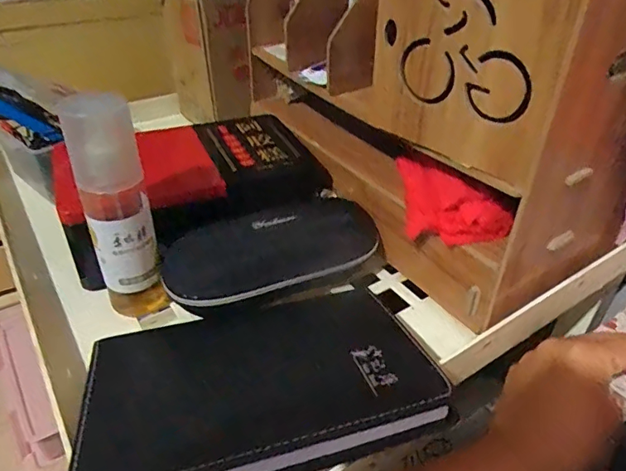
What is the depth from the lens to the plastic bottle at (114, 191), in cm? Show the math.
Edges: (88, 92), (145, 316)
True span across the line of sight: about 15.2 cm
Span in the image = sqrt((145 - 88)^2 + (316 - 92)^2) = 231 px
Focal length: about 500 px
Depth = focal length * true span / span in the image = 500 * 15.2 / 231 = 32.9 cm
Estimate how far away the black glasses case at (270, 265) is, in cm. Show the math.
Edges: (163, 281), (377, 230)
True span across the line of sight: about 16.3 cm
Span in the image = sqrt((377 - 163)^2 + (281 - 230)^2) = 220 px
Depth = focal length * true span / span in the image = 500 * 16.3 / 220 = 37.0 cm
